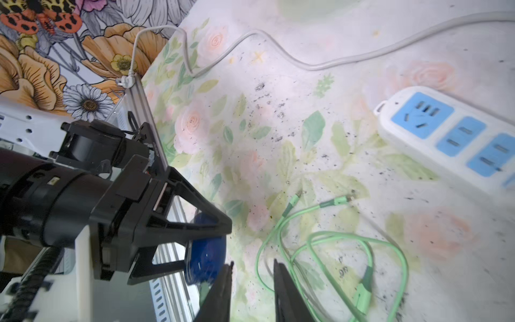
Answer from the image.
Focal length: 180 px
- the power strip at [460, 141] above/below tool axis (wrist cam): Up 3.8 cm.
- lateral correction for the round blue switch: Left.
- the power strip at [460, 141] lateral displacement relative to the gripper: Right 17.9 cm.
- approach-axis distance from fingertips to the power strip at [460, 141]: 8.9 cm.
- forward gap from the fingertips along the tool axis to the round blue switch: 5.2 cm.
